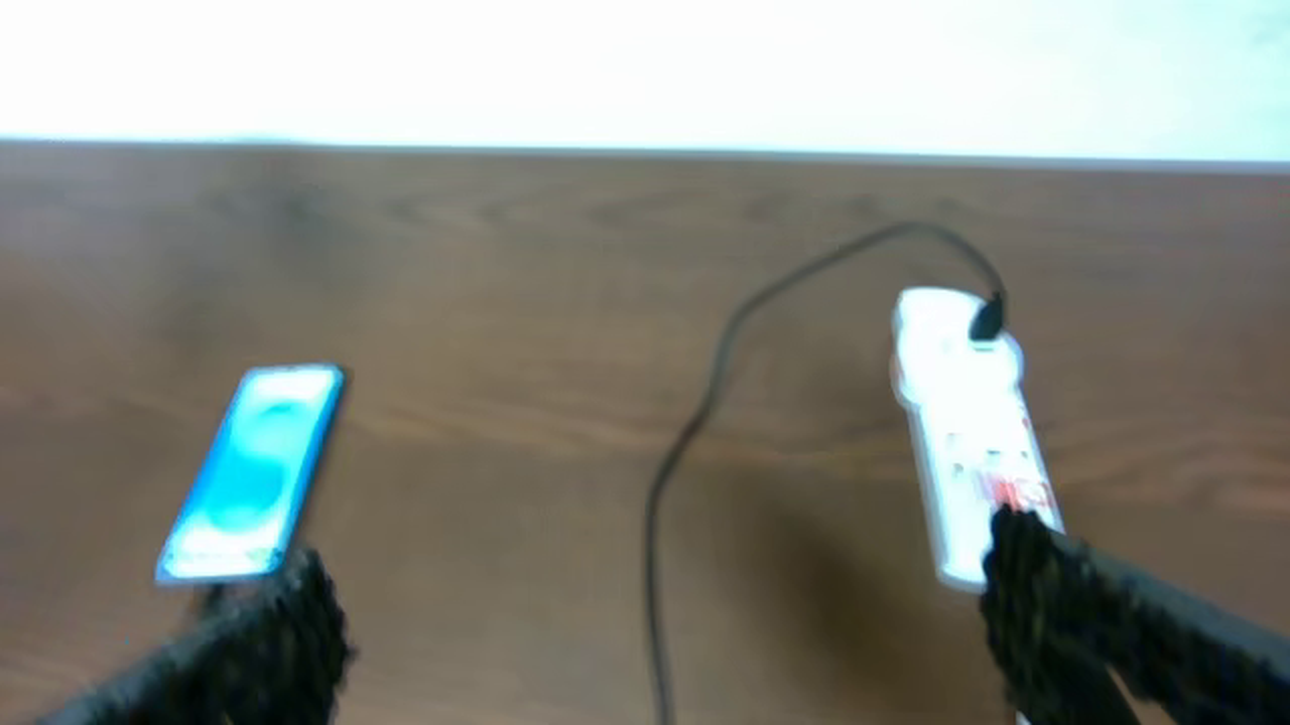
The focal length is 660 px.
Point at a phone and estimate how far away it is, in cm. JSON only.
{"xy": [234, 524], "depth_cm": 40.4}
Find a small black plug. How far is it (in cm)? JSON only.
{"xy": [988, 323], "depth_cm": 38.3}
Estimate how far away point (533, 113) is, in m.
0.638
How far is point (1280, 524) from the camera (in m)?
0.367
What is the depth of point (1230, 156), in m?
0.576
